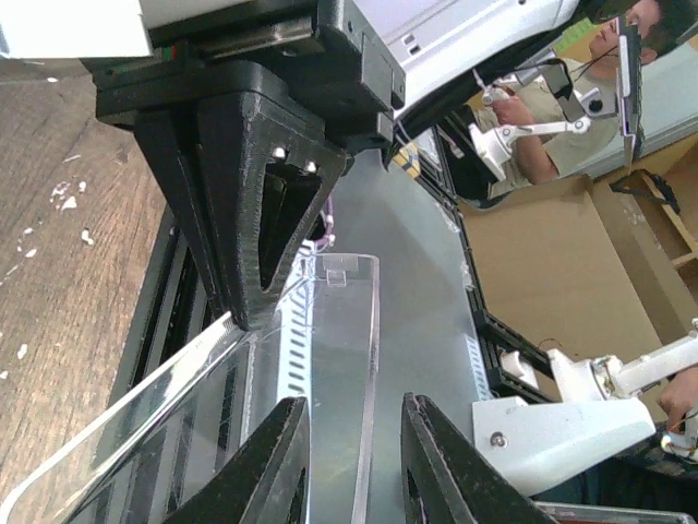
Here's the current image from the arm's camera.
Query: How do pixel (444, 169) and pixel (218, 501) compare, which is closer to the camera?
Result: pixel (218, 501)
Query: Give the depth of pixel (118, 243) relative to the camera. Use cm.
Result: 31.9
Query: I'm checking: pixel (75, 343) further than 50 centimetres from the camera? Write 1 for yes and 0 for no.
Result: 0
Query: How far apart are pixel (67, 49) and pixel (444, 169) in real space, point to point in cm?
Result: 104.3
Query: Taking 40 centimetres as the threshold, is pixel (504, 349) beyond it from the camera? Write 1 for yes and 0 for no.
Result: 1
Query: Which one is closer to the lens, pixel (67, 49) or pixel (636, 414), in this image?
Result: pixel (67, 49)
